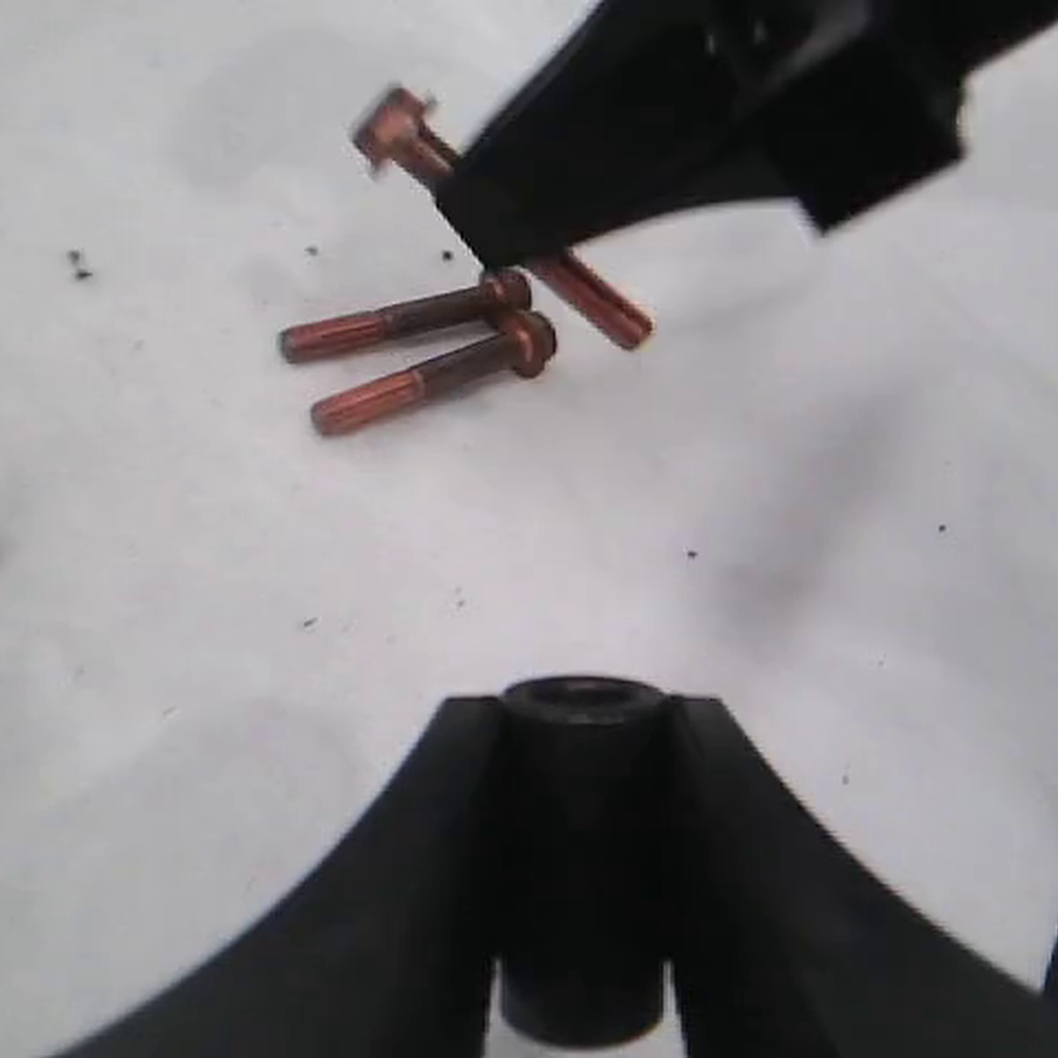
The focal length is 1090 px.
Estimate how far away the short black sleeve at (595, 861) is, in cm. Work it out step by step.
True span: about 1.5 cm
Edges: (508, 861), (660, 862)
Span in the image = sqrt((660 - 508)^2 + (862 - 861)^2) = 152 px
Distance from the camera = focal length * true span / span in the image = 1090 * 1.5 / 152 = 10.8 cm
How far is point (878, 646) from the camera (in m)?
0.283
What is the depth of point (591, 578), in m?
0.265
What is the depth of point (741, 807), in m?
0.090
